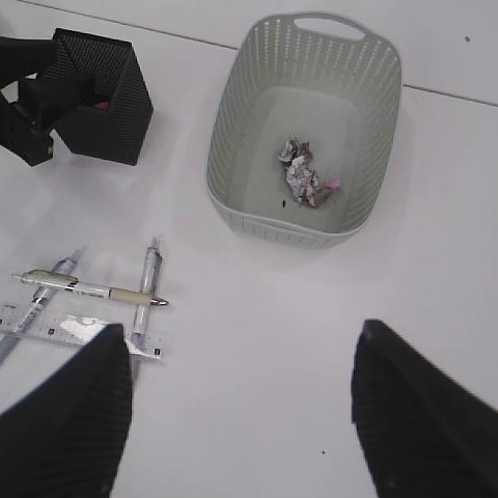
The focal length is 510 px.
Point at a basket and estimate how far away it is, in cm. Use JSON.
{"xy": [222, 156], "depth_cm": 48.7}
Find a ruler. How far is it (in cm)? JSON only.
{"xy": [77, 330], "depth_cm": 48.0}
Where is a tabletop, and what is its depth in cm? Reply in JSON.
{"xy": [491, 239], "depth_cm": 51.1}
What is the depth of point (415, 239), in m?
0.512
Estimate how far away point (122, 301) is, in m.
0.477
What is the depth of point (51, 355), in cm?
47.6
